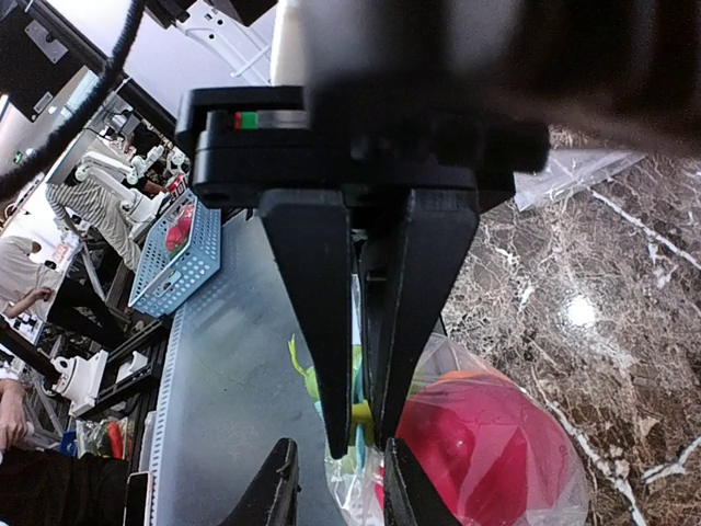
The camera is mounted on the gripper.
(1) The surface at (617, 349) is how far from the surface at (587, 238)? (in m)
Solution: 0.108
(2) Looking at this photo, what's the depth of the surface at (607, 172)? (in m)
Solution: 0.303
(3) What is the depth value of the surface at (397, 196)? (in m)
Solution: 0.092
(4) How far away from the viewer does the surface at (402, 435) sit? (in m)
Solution: 0.119
(5) How far would I have to move to get from the surface at (607, 172) to the surface at (29, 213) in a straight line? (in m)
Solution: 4.201
(6) Please tell me the depth of the surface at (68, 498) as seen from the camera. (in m)
Solution: 0.582
